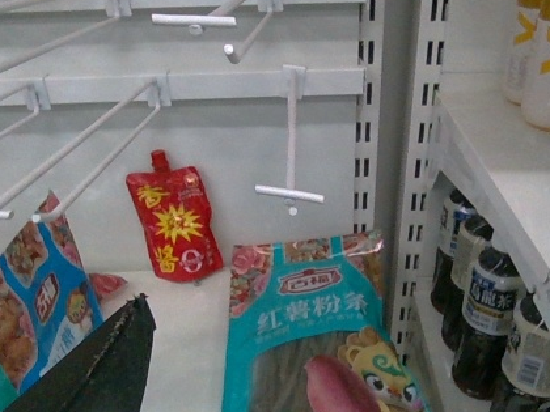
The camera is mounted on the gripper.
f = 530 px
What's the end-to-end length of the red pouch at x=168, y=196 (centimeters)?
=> 17.5 centimeters.
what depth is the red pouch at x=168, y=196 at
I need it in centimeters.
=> 64.9 centimeters.
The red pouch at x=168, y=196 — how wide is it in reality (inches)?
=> 3.4 inches.
